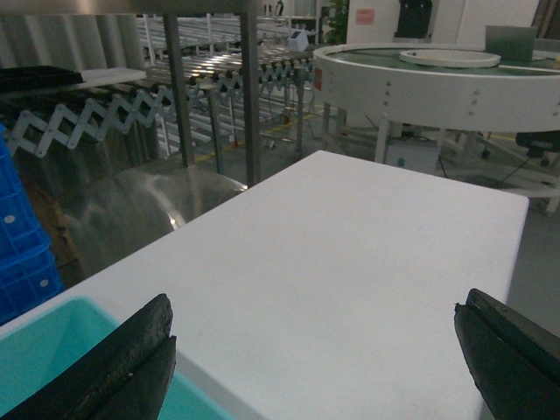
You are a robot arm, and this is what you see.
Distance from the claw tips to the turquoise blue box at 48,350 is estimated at 323 mm.
